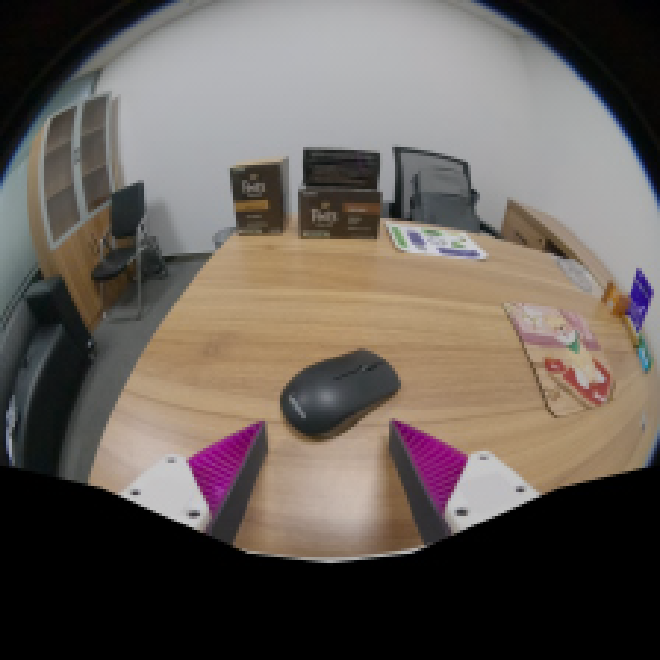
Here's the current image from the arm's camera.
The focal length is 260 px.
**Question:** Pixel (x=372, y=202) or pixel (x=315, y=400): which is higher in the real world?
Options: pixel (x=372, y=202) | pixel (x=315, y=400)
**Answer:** pixel (x=372, y=202)

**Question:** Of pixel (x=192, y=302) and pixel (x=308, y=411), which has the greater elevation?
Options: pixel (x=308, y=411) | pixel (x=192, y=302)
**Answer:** pixel (x=308, y=411)

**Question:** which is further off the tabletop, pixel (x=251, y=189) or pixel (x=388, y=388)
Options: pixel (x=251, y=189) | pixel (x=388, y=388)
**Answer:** pixel (x=251, y=189)

